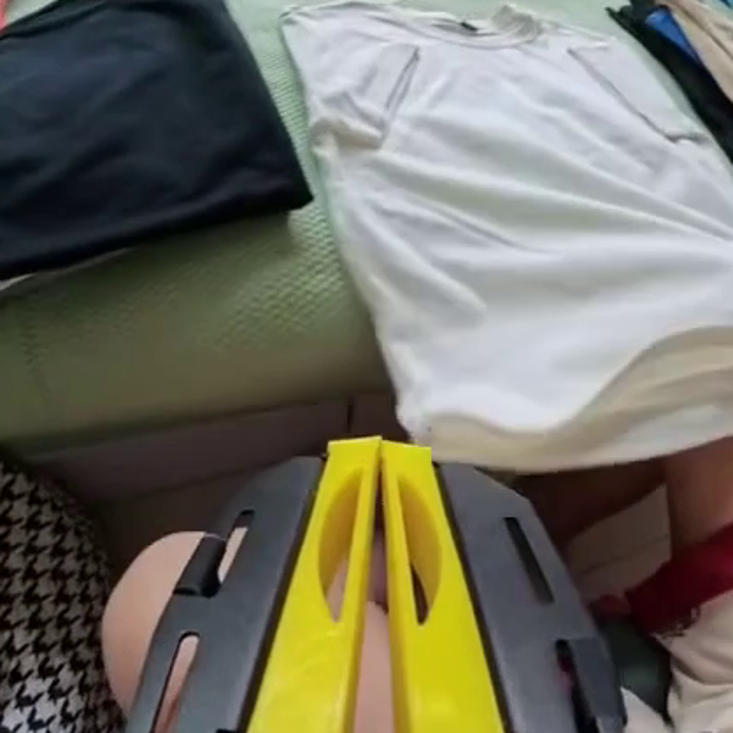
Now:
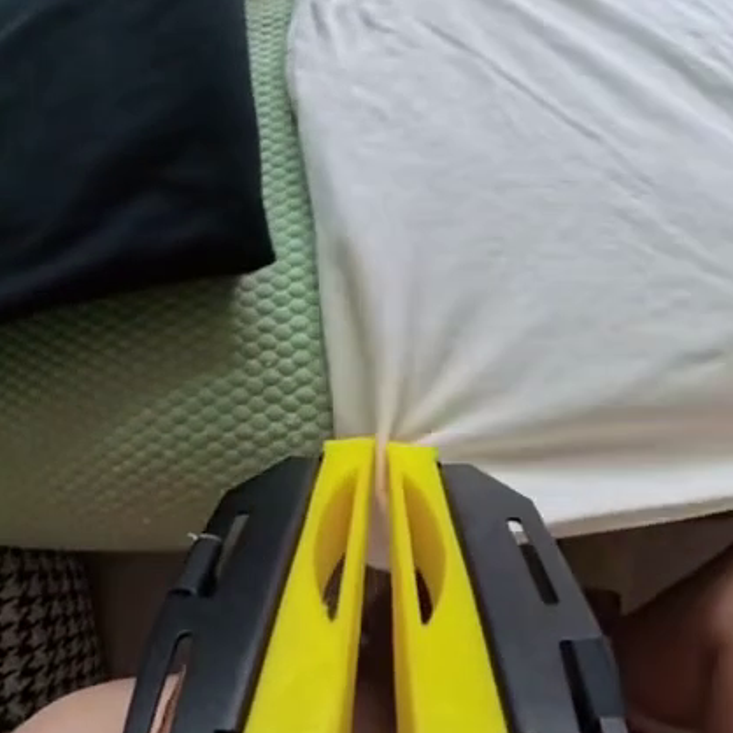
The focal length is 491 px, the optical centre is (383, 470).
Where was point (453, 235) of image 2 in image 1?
[394, 186]
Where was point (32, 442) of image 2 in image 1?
[169, 316]
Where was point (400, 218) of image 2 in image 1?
[366, 180]
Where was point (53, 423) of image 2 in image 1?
[186, 301]
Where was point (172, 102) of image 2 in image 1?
[245, 127]
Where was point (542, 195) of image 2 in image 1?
[433, 162]
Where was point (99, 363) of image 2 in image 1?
[215, 263]
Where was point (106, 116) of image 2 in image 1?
[208, 133]
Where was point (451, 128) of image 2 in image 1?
[380, 137]
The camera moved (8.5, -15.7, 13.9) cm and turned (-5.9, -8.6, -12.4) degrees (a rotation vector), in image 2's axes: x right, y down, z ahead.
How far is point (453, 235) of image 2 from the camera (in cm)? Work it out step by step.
Match in image 1: (394, 186)
Lens distortion: too large to triangulate
Depth ≈ 19.1 cm
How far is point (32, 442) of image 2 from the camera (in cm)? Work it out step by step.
Match in image 1: (169, 316)
Lens distortion: too large to triangulate
Depth ≈ 19.0 cm
